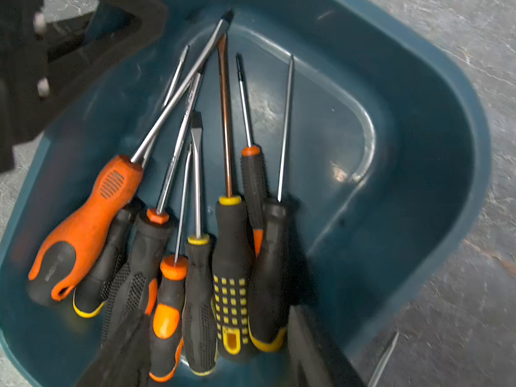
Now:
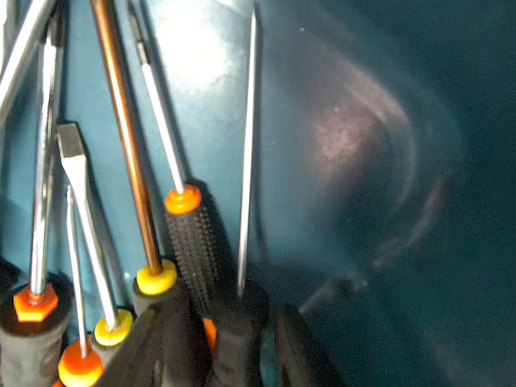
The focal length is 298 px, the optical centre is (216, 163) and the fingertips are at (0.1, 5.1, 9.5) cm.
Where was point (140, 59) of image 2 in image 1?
[238, 79]
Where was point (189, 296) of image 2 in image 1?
[247, 213]
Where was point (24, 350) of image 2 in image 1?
[149, 237]
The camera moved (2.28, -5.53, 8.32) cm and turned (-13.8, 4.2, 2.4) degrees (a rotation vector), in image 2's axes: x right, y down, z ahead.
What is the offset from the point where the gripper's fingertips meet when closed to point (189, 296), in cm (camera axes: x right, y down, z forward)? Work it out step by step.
Same point in image 1: (247, 213)
Lens distortion: small
Corrected for the turn = (247, 213) rotated by (13.8, -4.2, -2.4) degrees = (225, 140)
Shift in y = 140 - 296 = -156 px
Pixels from centre = 140 - 163 = -23 px
Depth = (focal length · move down - pixels from centre · move ahead) / shift = (298 · (-5.53) - (-23) · 8.32) / (-156) = (-1647.94 - (-191.36)) / (-156) = -1456.58 / (-156) = 9.3 cm
Right of the camera ≈ -0.9 cm
Down from the camera ≈ 3.9 cm
Offset = (right, down, depth) - fingertips = (-0.9, 3.9, 9.3) - (0.1, 5.1, 9.5) = (-1.0, -1.2, -0.2) cm
Would the fingertips close on that exact spot? maybe
